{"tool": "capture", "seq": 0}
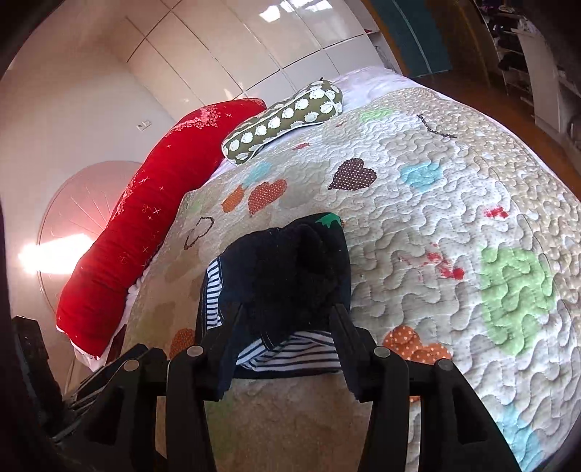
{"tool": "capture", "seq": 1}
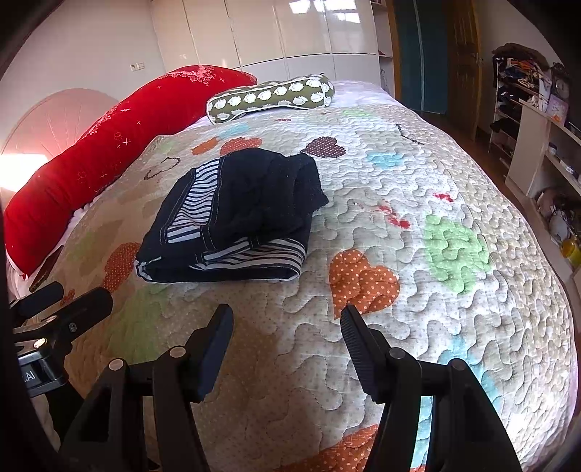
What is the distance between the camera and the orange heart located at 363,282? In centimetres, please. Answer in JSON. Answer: {"result_cm": 16}
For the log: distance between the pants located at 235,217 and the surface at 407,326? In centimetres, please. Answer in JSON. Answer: {"result_cm": 16}
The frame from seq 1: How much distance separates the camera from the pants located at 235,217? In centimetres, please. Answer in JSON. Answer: {"result_cm": 18}
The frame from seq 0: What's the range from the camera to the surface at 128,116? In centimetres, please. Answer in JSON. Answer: {"result_cm": 145}
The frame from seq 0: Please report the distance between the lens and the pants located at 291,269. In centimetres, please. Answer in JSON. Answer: {"result_cm": 19}
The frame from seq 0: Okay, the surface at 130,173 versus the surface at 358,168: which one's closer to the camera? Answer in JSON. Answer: {"result": "surface at 358,168"}
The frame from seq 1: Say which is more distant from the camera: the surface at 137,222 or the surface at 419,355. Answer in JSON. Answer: {"result": "surface at 137,222"}
